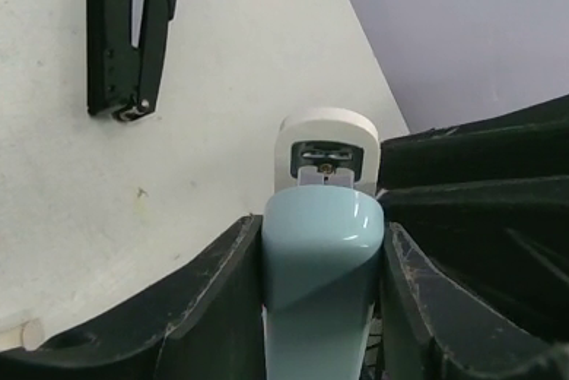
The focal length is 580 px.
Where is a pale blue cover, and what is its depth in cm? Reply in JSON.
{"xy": [321, 230], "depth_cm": 12.3}
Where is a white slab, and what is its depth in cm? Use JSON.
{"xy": [24, 205], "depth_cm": 31.7}
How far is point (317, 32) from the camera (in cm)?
62.6
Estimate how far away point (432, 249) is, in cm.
15.9
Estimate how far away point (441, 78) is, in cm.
74.5
